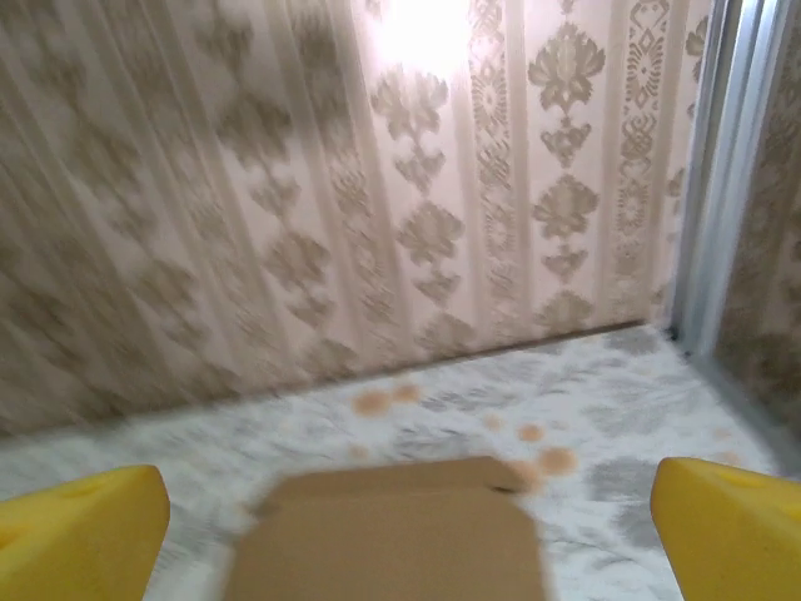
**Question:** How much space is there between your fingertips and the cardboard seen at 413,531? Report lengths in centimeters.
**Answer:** Close to 34.1 cm.

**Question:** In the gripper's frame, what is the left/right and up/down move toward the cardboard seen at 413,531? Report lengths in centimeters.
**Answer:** It's 0.8 cm right and 26.8 cm down.

